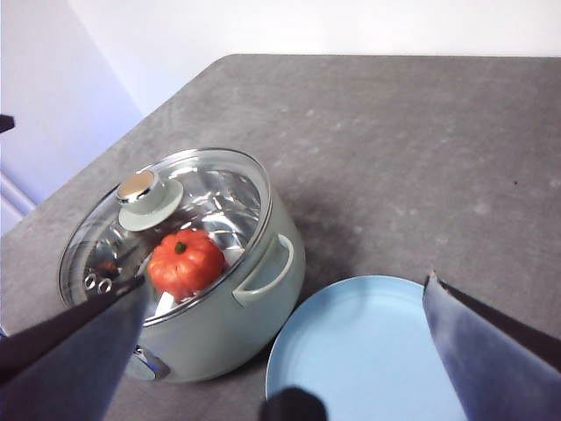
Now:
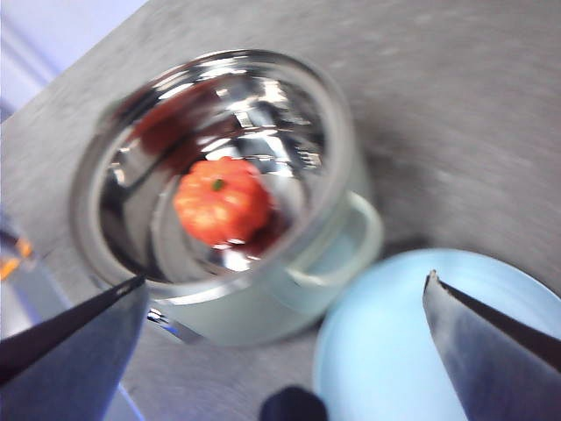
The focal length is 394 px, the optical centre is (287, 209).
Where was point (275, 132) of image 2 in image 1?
[227, 211]
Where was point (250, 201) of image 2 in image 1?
[206, 257]
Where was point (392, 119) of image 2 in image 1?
[318, 196]
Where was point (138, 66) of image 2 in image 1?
[117, 183]
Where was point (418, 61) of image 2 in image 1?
[334, 154]
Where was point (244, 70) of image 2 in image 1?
[200, 167]
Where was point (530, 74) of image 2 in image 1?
[412, 154]
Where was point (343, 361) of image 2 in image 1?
[291, 381]
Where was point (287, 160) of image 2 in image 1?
[237, 231]
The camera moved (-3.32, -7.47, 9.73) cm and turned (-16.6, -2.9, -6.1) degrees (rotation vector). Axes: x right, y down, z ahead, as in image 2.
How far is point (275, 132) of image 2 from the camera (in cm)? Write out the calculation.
Match in image 1: (227, 211)
Lens distortion: small
Corrected for the turn = (227, 211) rotated by (16.6, 2.9, 6.1) degrees = (252, 89)
Shift in y = 89 - 132 = -43 px
Pixels from centre = 89 - 209 = -120 px
Depth = (focal length * move down - pixels from centre * move ahead) / shift = (394 * (-7.47) - (-120) * 9.73) / (-43) = (-2943.18 - (-1167.6)) / (-43) = -1775.58 / (-43) = 41.3 cm
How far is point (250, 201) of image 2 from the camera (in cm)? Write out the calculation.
Match in image 1: (206, 257)
Lens distortion: small
Corrected for the turn = (206, 257) rotated by (16.6, 2.9, 6.1) degrees = (227, 134)
Shift in y = 134 - 201 = -67 px
Pixels from centre = 134 - 209 = -75 px
Depth = (focal length * move down - pixels from centre * move ahead) / shift = (394 * (-7.47) - (-75) * 9.73) / (-67) = (-2943.18 - (-729.75)) / (-67) = -2213.43 / (-67) = 33.0 cm
